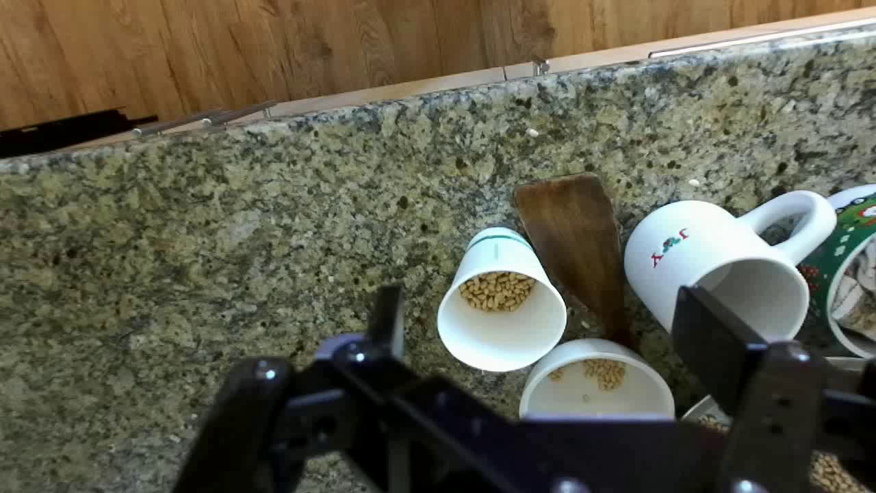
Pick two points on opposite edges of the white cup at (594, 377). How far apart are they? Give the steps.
Real size ≈ 10.9 cm
Edges: (527, 378), (660, 377)
Apparent size = √((660 - 527)² + (378 - 377)²) = 133 px
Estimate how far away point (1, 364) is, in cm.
57.3
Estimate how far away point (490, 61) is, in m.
1.204
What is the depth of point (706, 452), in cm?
8.7
